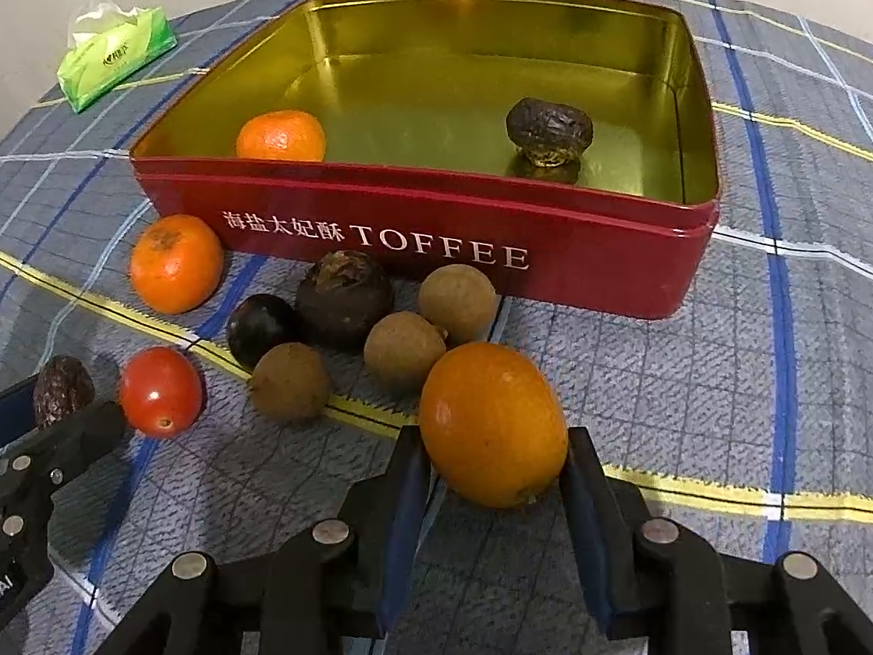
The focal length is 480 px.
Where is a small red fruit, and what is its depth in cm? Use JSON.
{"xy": [159, 389], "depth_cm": 12.7}
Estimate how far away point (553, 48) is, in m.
0.252
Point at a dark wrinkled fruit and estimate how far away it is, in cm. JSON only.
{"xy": [346, 293], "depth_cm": 14.7}
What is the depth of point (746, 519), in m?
0.119
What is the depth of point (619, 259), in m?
0.139
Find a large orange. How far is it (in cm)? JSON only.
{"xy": [488, 417], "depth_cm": 10.0}
